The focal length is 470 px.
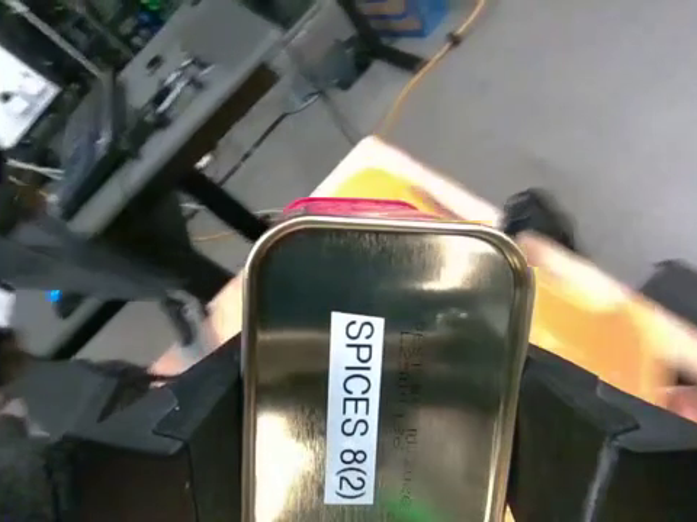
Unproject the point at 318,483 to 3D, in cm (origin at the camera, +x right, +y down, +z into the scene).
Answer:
(-0.5, 3.9, 8.2)

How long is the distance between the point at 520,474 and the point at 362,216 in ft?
0.173

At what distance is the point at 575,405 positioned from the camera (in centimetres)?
6.8

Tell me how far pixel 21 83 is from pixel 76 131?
1.883 meters

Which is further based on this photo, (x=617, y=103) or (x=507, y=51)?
(x=507, y=51)

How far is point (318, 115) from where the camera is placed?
7.831 feet

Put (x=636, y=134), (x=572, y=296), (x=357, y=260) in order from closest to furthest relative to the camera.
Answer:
(x=357, y=260), (x=572, y=296), (x=636, y=134)

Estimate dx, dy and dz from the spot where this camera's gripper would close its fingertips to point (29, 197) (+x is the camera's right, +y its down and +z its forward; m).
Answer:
(-0.126, -0.043, 0.062)

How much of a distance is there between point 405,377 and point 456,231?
0.026 metres

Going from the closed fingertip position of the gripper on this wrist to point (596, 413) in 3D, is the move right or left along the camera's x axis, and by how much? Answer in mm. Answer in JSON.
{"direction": "right", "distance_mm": 29}

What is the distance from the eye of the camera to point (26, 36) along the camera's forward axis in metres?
2.321

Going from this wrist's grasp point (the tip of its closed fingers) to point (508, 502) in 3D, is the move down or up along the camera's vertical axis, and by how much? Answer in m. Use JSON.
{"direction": "down", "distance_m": 0.025}

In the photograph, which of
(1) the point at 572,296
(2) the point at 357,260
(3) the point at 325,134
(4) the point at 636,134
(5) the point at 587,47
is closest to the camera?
(2) the point at 357,260

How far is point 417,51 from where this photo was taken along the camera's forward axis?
2.145 metres

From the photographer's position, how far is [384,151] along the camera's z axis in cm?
57.7

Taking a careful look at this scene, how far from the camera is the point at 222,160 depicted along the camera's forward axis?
2.790m

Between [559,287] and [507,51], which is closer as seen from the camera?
[559,287]

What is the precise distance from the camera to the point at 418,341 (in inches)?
3.11

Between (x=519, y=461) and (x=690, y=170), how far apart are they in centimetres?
139.5

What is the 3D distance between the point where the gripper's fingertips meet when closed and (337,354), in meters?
0.032

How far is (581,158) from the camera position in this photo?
138.2 centimetres

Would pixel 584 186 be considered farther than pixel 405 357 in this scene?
Yes

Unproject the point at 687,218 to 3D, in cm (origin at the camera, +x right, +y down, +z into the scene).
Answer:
(79.8, -10.1, 114.0)

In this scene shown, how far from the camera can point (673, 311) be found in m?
0.629

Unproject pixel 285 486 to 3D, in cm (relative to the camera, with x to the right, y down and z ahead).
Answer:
(-1.1, 3.9, 8.1)

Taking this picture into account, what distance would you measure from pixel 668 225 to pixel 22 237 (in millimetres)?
1333

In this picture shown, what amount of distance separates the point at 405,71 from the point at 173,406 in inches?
88.90
